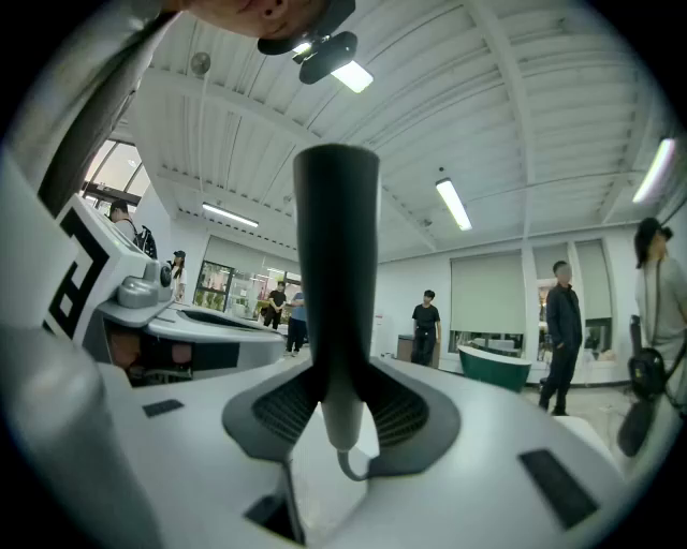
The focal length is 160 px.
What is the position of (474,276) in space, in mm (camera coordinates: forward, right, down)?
(2836, 2695, -10)

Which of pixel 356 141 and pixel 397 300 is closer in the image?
pixel 356 141

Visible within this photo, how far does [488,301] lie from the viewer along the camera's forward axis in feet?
8.32

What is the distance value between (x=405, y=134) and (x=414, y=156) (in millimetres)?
303

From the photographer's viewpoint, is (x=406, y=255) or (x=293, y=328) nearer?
(x=293, y=328)

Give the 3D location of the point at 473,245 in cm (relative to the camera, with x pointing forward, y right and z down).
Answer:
(273.2, 259.6, -64.2)

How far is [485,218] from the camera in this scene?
218.9 cm

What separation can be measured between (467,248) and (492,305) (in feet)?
4.30

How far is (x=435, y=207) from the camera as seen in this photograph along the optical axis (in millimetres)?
2297

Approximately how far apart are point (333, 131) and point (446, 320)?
3.78 meters

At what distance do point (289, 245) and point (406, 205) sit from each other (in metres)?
3.57

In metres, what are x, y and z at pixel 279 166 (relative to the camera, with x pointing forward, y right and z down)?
(1.881, -0.916, -1.523)

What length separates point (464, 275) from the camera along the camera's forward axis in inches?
118.67

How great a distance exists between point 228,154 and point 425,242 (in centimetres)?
370.4

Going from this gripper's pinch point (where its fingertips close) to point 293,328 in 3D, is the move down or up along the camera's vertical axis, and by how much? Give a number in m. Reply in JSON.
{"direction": "down", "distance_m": 1.037}

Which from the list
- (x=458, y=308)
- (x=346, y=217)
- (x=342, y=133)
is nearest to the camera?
(x=346, y=217)

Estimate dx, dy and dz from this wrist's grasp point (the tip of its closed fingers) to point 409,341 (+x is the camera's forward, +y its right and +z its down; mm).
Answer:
(2851, 1274, 1245)

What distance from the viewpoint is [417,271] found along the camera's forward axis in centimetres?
381.4

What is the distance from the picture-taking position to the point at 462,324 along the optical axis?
2831mm

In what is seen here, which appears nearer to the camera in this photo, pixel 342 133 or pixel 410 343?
pixel 342 133

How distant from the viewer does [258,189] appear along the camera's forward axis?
234.4 cm

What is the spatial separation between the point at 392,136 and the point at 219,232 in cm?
470.1

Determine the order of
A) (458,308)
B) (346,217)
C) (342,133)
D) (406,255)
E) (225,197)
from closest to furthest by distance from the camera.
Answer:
(346,217)
(342,133)
(225,197)
(458,308)
(406,255)

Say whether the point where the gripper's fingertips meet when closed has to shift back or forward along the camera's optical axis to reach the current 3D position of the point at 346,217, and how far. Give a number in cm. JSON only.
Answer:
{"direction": "back", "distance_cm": 4.0}

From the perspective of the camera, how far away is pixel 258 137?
141.6cm

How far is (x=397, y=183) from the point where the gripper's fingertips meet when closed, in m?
2.42

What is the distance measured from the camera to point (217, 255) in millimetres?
3807
